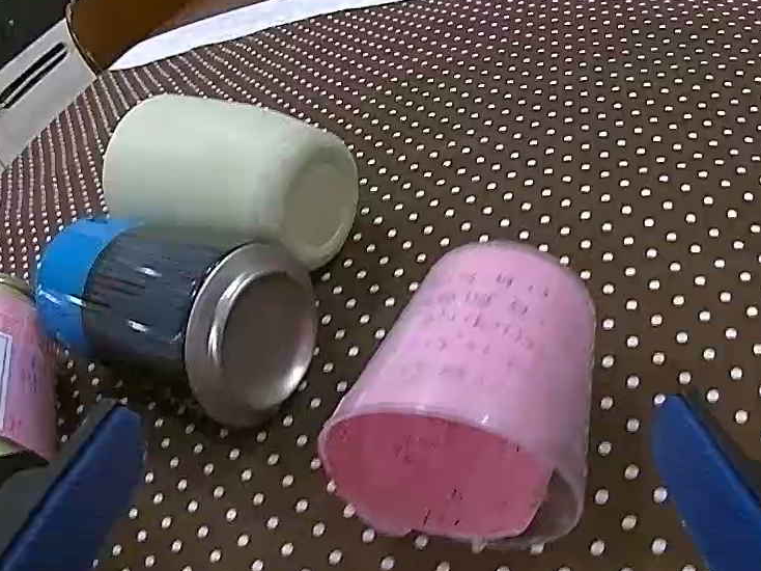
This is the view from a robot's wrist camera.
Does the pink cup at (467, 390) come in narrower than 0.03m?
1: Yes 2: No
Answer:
2: No
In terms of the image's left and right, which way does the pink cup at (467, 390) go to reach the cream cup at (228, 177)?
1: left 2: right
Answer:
1: left
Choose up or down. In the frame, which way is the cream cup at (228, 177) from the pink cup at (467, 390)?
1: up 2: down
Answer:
1: up
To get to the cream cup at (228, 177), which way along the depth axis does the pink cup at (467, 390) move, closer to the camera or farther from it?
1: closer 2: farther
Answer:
2: farther
